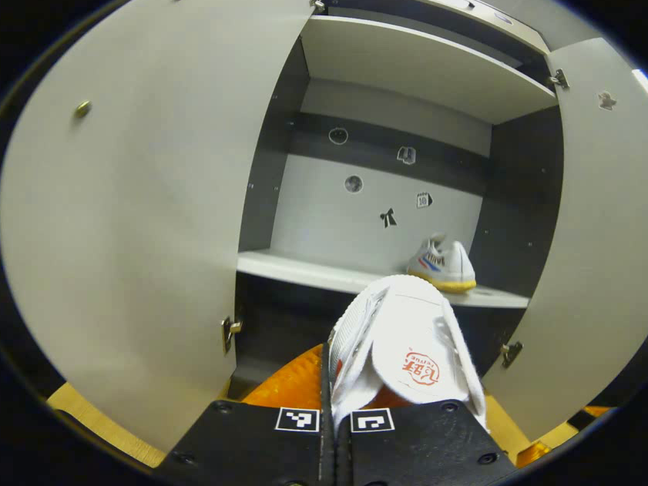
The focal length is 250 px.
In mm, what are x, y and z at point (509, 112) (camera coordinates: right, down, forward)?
(402, -328, 351)

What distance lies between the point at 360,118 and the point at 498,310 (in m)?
0.536

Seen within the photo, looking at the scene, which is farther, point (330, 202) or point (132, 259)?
point (330, 202)

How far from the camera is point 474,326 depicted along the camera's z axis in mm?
423

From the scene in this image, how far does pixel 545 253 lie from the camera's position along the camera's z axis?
0.902 feet

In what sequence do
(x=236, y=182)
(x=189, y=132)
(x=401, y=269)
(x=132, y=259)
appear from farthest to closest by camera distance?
1. (x=401, y=269)
2. (x=236, y=182)
3. (x=189, y=132)
4. (x=132, y=259)

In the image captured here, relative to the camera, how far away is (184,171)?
14.6 cm

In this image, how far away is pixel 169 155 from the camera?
0.123 m

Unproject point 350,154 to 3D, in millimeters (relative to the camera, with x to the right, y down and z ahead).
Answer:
(56, -220, 504)

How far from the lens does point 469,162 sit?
481mm

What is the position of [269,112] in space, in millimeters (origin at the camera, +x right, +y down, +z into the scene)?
(-75, -194, 276)

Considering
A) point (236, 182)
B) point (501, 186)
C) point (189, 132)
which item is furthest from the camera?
point (501, 186)

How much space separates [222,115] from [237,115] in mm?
32

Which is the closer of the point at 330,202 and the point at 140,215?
the point at 140,215

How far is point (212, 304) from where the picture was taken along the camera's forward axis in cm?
23.9

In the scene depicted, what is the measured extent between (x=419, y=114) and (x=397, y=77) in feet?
0.387

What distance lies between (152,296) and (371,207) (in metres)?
0.474

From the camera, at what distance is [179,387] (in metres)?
0.159

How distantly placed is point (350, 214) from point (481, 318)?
0.384 m

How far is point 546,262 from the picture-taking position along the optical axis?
0.878 feet

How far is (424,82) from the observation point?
0.377 meters

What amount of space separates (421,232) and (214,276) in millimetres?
457

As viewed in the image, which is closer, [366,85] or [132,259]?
[132,259]
